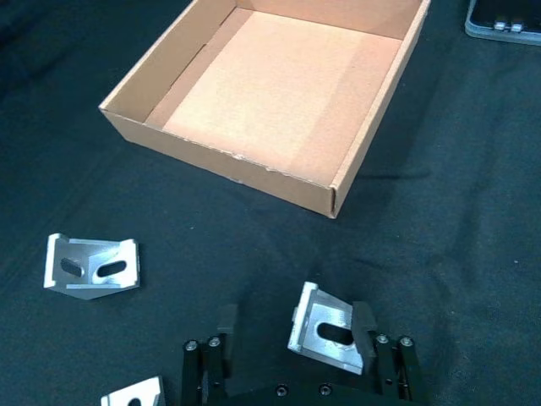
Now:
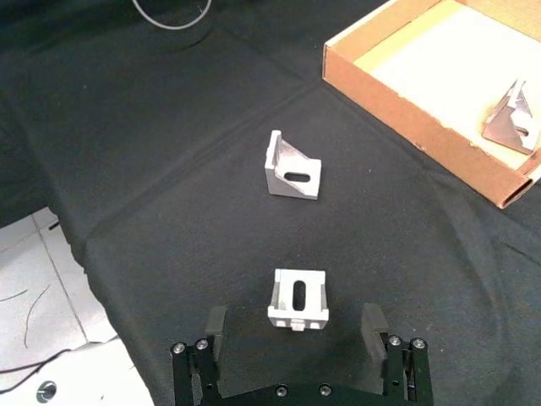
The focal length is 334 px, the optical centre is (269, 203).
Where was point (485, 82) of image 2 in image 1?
[289, 85]
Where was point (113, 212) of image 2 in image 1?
out of view
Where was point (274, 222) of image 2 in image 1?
[97, 332]
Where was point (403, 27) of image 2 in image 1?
[199, 53]
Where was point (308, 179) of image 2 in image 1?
[124, 266]
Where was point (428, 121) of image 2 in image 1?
[223, 157]
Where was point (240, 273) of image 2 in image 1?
out of view
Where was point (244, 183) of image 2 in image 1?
[57, 298]
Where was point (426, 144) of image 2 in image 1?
[239, 177]
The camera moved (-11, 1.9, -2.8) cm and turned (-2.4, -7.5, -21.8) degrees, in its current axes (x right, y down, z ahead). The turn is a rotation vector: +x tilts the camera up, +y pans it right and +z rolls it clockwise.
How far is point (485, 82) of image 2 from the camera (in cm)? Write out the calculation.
Same point in image 1: (289, 85)
Lens distortion: small
Corrected for the turn = (289, 85) rotated by (2.4, 7.5, 21.8) degrees = (380, 91)
Parallax in x = 380 − 485 = -105 px
Pixels from centre = 380 − 269 = 111 px
Depth = (focal length × move right − pixels from centre × move ahead) ÷ parallax = (334 × (-11) − 111 × (-2.8)) ÷ (-105) = (-3674 − (-310.8)) ÷ (-105) = -3363.2 ÷ (-105) = 32.0 cm
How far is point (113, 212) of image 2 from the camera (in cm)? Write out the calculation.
Same point in image 1: out of view, so can't triangulate
Estimated depth ≈ 27.8 cm
